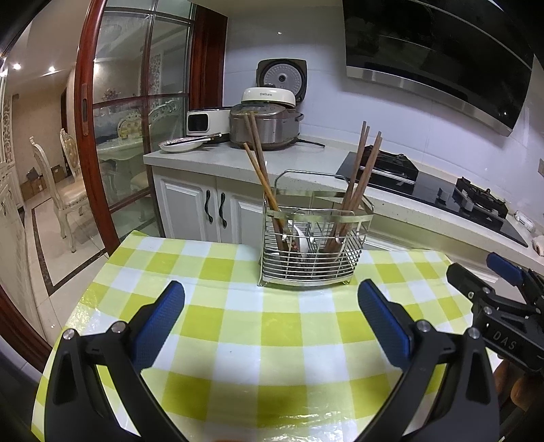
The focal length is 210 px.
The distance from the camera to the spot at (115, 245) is 82.9 cm.
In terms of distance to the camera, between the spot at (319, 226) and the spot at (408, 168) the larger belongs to the spot at (408, 168).
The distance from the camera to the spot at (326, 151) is 86.2 cm.
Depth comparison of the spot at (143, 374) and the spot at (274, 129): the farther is the spot at (274, 129).
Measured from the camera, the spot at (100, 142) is 63.3 cm away.
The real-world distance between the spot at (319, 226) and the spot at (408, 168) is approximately 52.7 cm.
